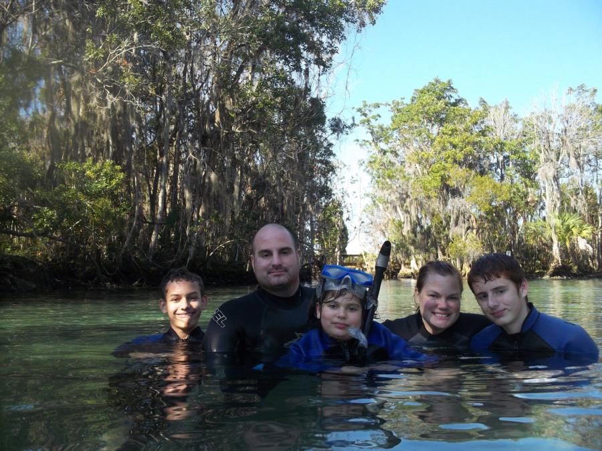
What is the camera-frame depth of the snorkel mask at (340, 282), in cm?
406.2
